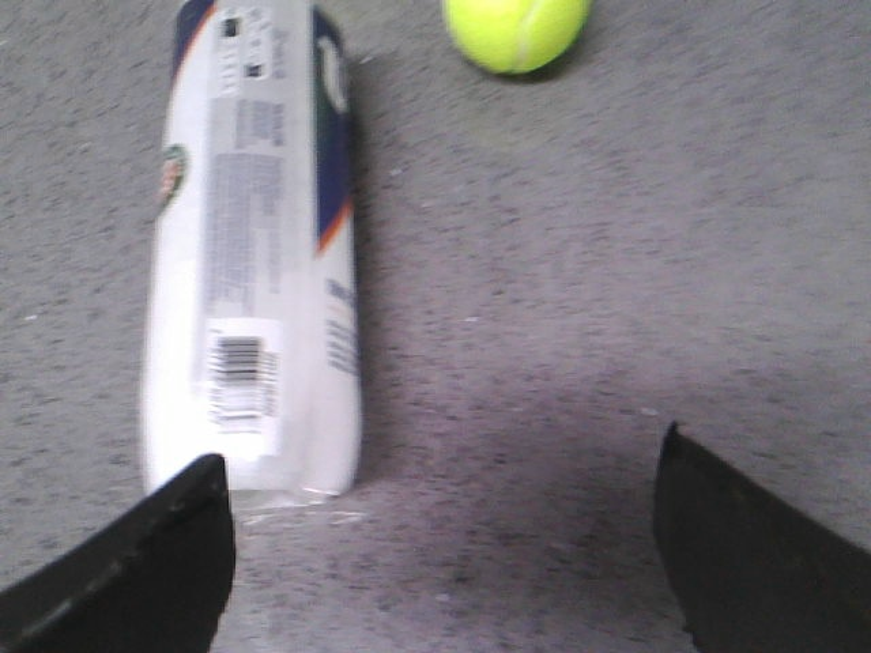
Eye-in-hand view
Relative to the jaws and in their own frame, the ball is 3.2 centimetres to the right, 8.0 centimetres up and 23.0 centimetres forward.
